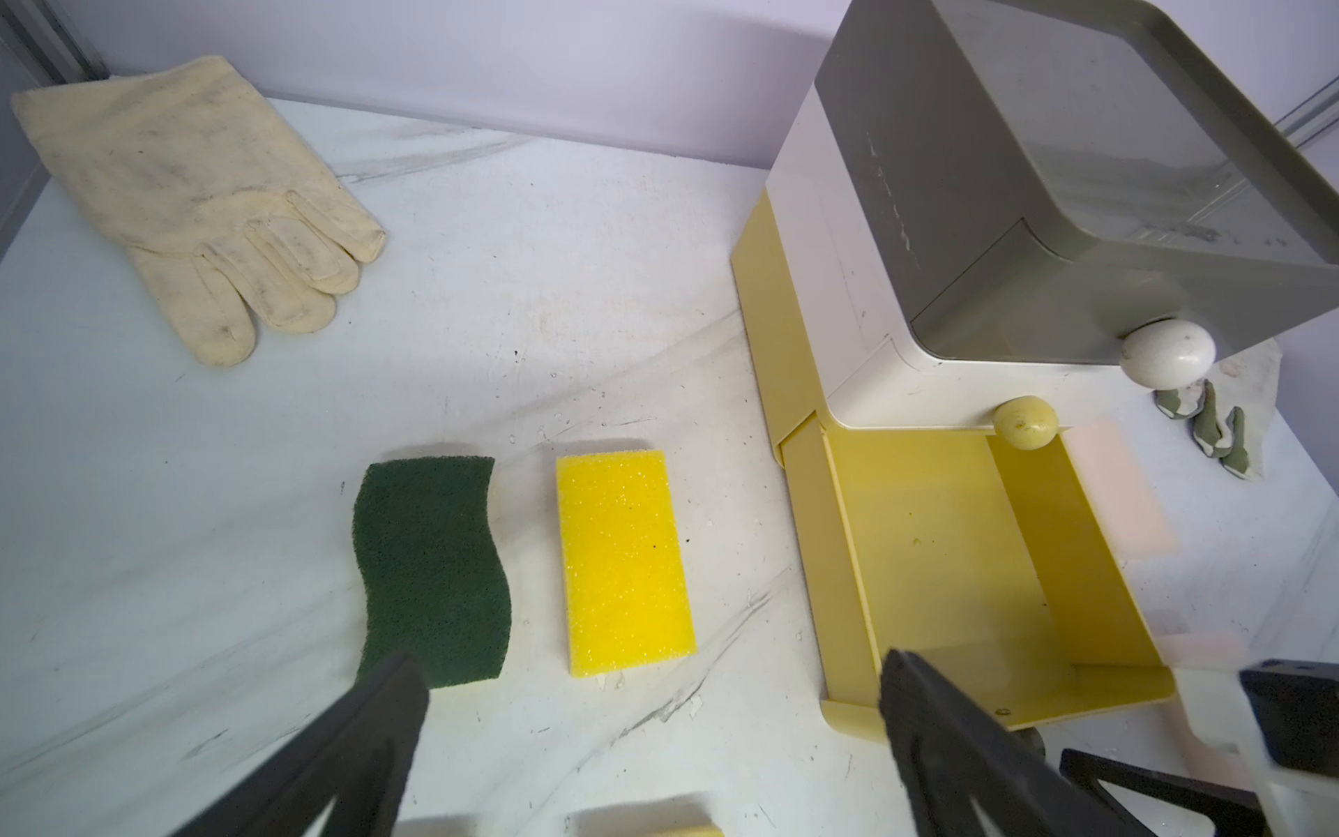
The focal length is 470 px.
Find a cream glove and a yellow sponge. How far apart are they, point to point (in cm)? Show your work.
Cream glove: at (174, 155), depth ≈ 32.7 cm
Yellow sponge: at (630, 617), depth ≈ 25.9 cm
Difference in the image plane ≈ 42.2 cm
Depth difference = 32.7 − 25.9 = 6.8 cm
Distance = √(difference in the image plane² + depth difference²) = √(42.2² + 6.8²) = 42.7 cm
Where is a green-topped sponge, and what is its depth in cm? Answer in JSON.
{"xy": [439, 600], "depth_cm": 23.9}
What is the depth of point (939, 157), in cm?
20.5
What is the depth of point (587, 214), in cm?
40.5
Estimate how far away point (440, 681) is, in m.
0.23
